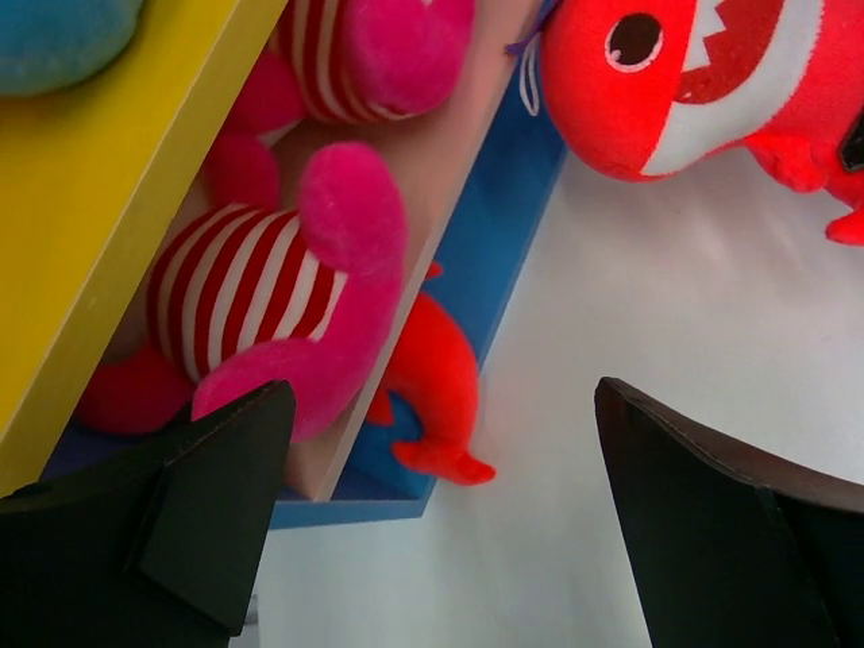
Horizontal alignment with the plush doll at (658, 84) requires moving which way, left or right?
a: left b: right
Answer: b: right
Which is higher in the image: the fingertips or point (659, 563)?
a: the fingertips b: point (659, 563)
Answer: a: the fingertips
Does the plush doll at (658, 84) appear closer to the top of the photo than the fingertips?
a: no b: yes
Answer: b: yes
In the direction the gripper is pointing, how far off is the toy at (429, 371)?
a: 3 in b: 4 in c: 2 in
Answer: b: 4 in
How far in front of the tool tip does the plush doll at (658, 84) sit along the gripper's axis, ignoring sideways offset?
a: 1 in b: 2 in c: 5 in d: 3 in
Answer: c: 5 in
